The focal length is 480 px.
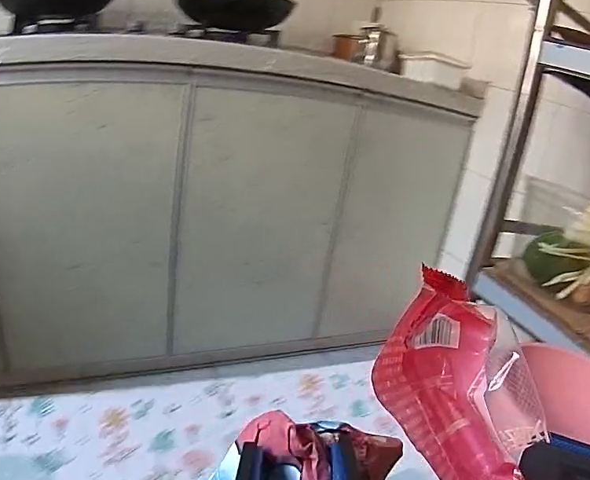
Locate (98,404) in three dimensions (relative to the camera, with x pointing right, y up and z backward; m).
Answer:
(-0.157, -0.125, -0.346)

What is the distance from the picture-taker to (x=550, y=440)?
0.173 metres

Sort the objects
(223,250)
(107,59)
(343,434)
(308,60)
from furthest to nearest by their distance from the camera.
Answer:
(223,250), (308,60), (107,59), (343,434)

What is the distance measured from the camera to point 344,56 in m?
1.464

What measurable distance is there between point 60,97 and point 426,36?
1.110 m

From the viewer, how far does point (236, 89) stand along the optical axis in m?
0.958

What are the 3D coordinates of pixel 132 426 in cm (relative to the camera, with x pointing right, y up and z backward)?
(-12.7, -14.0, -33.9)

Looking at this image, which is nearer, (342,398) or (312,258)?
(342,398)

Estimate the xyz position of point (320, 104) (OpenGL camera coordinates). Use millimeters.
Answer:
(54, 305, -1050)

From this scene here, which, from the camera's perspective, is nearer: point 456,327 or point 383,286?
point 456,327

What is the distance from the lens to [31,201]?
848mm

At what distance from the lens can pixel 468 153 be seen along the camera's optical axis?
1.290 meters

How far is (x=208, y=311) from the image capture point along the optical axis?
1.124m

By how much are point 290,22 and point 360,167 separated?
0.686 m

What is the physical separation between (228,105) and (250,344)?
60.4cm

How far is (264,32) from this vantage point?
1195 mm

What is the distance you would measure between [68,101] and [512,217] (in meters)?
0.828

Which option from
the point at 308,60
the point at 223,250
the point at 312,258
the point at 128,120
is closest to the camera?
the point at 128,120

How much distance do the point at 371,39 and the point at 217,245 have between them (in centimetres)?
76.6

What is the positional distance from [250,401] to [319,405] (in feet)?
0.202

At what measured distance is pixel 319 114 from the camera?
105.7cm

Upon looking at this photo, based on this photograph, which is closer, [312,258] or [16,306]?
[16,306]

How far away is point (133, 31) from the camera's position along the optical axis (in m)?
0.932
